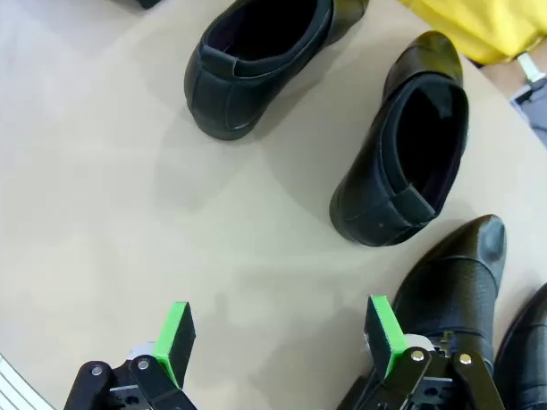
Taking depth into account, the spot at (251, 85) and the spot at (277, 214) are 4.4 in apart.
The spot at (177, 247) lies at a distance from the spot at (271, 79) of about 5.8 in.
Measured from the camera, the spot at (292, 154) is 11.0 in away.
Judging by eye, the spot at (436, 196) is 7.9 in from the camera.
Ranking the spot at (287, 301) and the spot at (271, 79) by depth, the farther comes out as the spot at (287, 301).
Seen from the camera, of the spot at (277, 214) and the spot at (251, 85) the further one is the spot at (277, 214).
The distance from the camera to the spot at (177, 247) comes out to 9.9 in.
